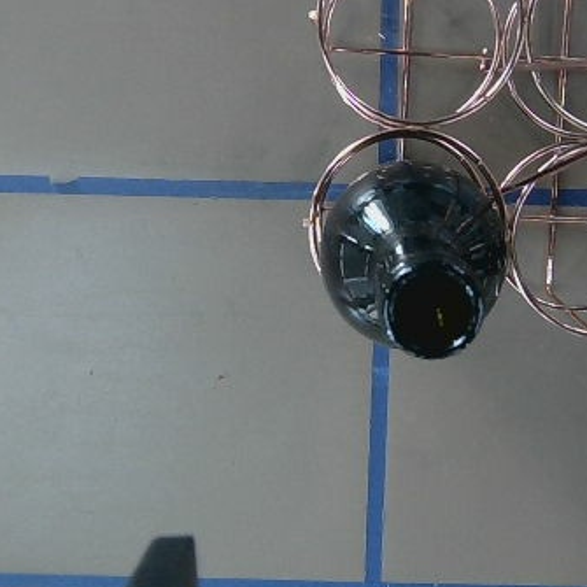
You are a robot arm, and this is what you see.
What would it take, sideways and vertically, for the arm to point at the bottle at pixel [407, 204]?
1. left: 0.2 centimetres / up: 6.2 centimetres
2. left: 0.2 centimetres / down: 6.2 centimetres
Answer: 1. left: 0.2 centimetres / up: 6.2 centimetres
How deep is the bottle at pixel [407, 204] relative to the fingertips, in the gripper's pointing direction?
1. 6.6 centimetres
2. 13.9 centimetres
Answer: 2. 13.9 centimetres
